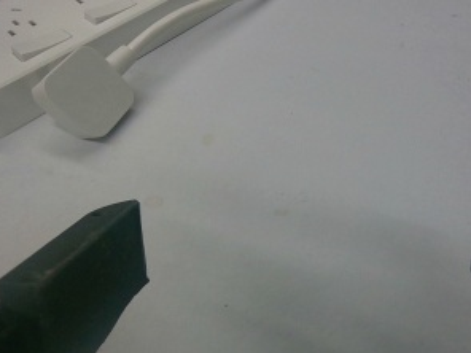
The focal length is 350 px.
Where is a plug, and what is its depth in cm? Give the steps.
Position in the image: (85, 94)
Opposite edges: (56, 122), (114, 69)
Size in pixels = √((114 - 56)² + (122 - 69)²) = 79 px
Real size ≈ 3.8 cm
Depth = focal length × real size / size in pixels = 350 × 3.8 / 79 = 16.8 cm
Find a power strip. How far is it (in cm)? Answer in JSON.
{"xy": [3, 45], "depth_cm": 19.2}
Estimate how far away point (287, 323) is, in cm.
12.0
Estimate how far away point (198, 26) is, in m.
0.239
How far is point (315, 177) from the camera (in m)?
0.156
